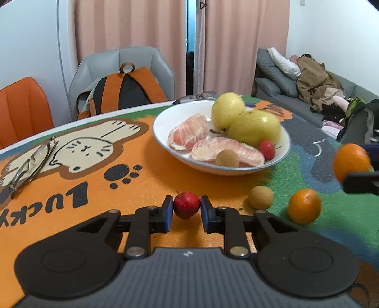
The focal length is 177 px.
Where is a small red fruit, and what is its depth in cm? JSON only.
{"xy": [186, 205], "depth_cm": 14.1}
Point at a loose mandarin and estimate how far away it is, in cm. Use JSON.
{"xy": [304, 205], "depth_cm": 14.1}
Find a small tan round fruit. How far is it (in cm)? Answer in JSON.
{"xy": [227, 158], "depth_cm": 19.1}
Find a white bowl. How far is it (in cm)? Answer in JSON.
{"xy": [282, 147], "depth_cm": 21.9}
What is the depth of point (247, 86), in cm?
185.6
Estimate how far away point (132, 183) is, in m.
0.207
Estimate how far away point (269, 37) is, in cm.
162.1
